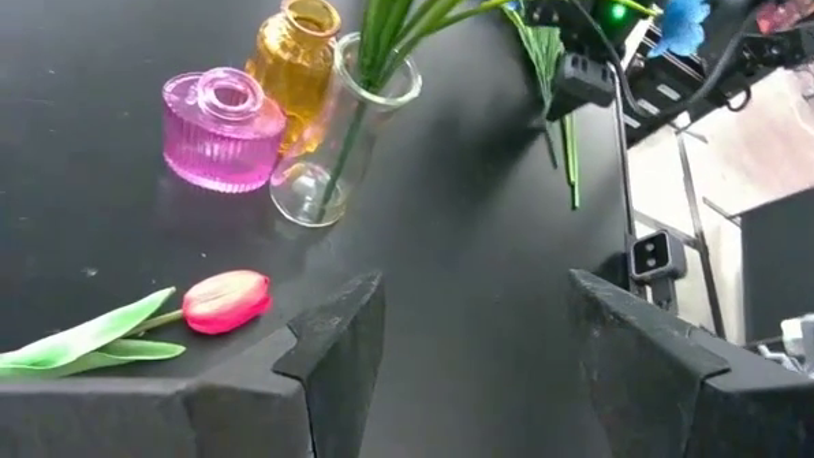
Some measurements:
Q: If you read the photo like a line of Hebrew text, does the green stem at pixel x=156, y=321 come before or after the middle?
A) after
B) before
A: A) after
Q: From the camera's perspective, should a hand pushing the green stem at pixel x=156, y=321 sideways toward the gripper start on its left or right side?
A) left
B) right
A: A) left
